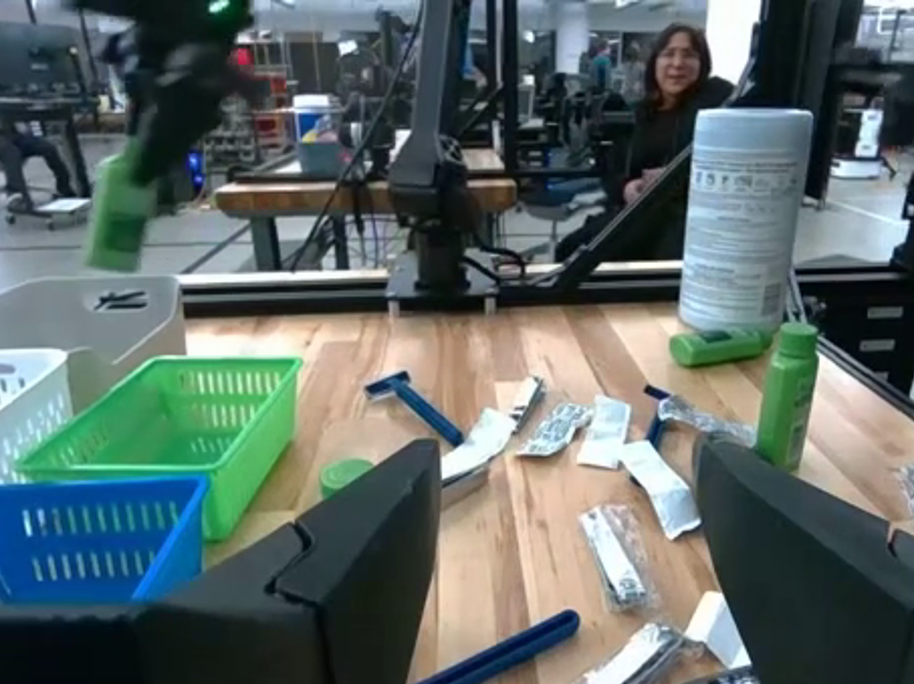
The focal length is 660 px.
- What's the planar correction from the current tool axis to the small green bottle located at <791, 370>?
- right 6.2 inches; down 3.2 inches
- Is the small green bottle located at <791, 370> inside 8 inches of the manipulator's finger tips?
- no
